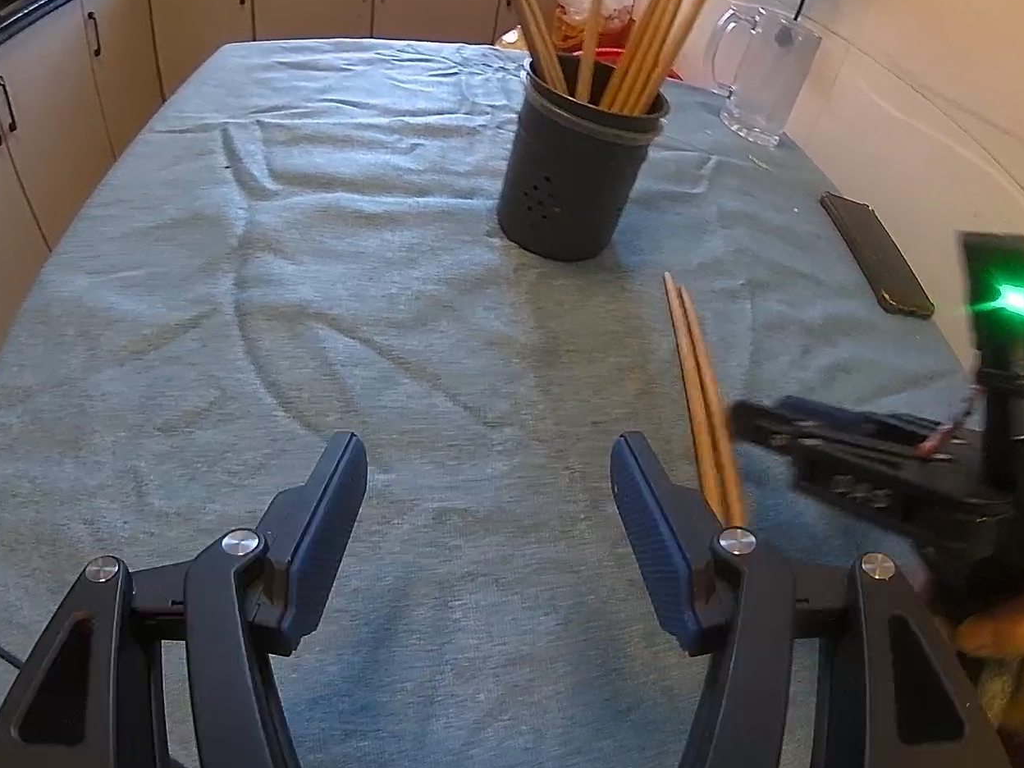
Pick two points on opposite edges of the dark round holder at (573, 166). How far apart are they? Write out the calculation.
Actual size ≈ 7.0 cm
Edges: (510, 154), (633, 182)
Size in the image = sqrt((633 - 510)^2 + (182 - 154)^2) = 126 px
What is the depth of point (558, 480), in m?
0.203
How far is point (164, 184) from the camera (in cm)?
29.2
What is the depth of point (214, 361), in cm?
21.1
